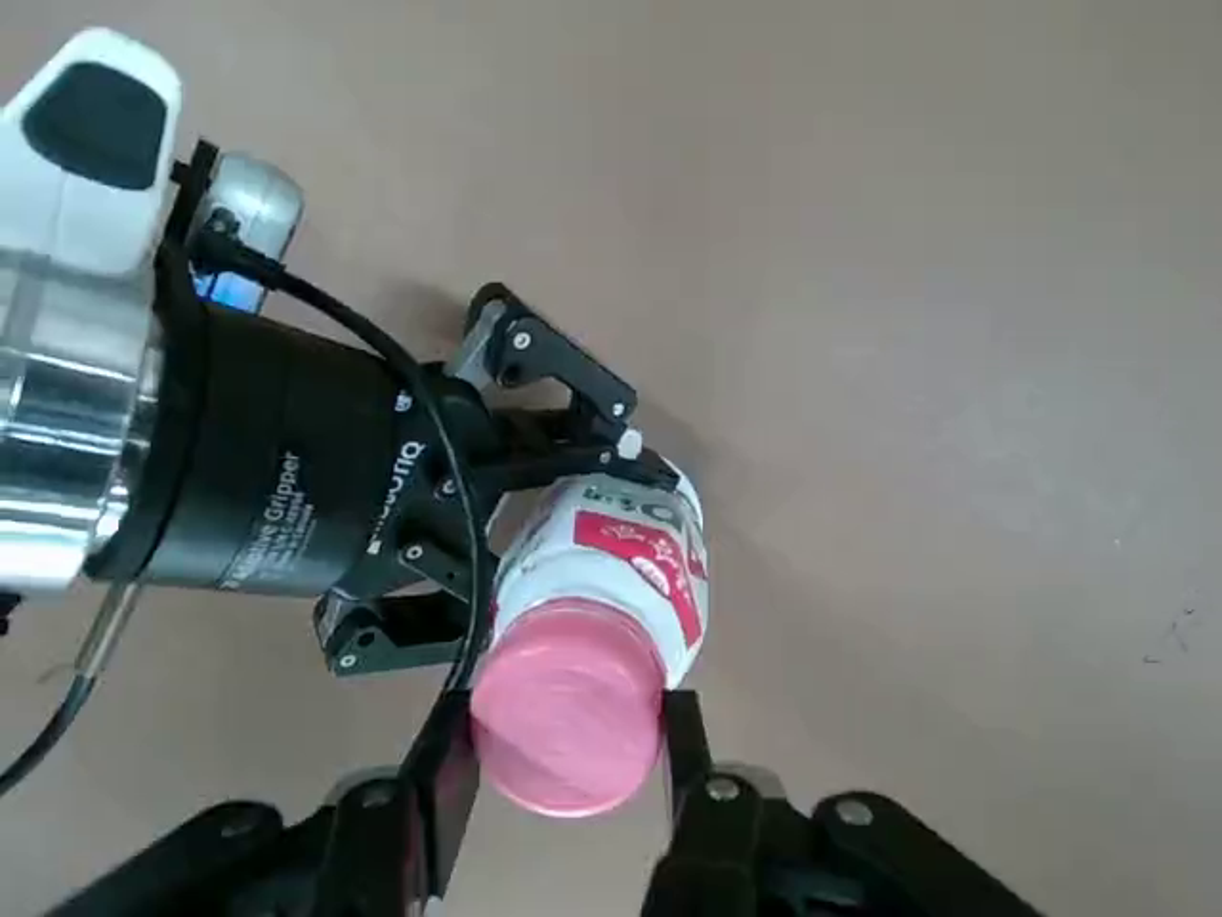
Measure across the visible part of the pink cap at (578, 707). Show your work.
Actual span: about 3.6 cm
Edges: (472, 707), (659, 707)
Span in the image = 659 - 472 = 187 px
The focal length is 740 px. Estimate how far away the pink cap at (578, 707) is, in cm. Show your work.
Distance = focal length * actual span / span in the image = 740 * 3.6 / 187 = 14.2 cm
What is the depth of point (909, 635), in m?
0.341
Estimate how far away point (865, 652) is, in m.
0.343
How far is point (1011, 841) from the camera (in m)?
0.352
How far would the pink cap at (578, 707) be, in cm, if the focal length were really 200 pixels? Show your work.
Distance = focal length * actual span / span in the image = 200 * 3.6 / 187 = 3.9 cm
